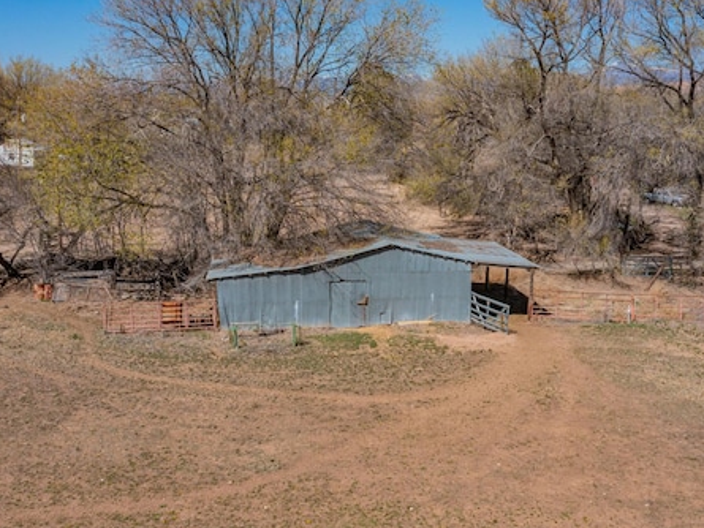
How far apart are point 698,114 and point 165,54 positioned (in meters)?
23.6

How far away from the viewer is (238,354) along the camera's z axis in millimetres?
20289

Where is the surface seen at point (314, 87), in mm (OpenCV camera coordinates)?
(-1578, -7335, 28216)

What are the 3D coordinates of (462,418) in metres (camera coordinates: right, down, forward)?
(2.56, 3.57, 15.75)

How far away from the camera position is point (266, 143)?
85.4ft

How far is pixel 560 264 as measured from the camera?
1375 inches

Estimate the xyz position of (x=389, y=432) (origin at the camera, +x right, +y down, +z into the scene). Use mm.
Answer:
(834, 3699, 14963)

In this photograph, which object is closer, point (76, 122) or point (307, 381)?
point (307, 381)

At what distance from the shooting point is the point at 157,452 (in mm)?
13868

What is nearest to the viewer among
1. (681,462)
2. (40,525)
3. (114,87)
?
(40,525)

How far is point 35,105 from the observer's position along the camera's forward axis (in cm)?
2593

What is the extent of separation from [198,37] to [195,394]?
16.0 metres

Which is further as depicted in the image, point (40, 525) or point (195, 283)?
point (195, 283)

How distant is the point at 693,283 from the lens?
31051 mm

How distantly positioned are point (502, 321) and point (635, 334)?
441 centimetres

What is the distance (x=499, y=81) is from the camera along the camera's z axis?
114 ft

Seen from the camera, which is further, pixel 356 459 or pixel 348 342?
pixel 348 342

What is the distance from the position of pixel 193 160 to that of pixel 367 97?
26.0 ft

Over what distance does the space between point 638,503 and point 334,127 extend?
18097 mm

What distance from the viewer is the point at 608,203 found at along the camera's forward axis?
1249 inches

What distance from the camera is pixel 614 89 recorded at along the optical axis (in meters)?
34.0

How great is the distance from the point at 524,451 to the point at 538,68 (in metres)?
25.3

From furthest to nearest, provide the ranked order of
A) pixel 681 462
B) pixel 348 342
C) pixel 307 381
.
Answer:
1. pixel 348 342
2. pixel 307 381
3. pixel 681 462
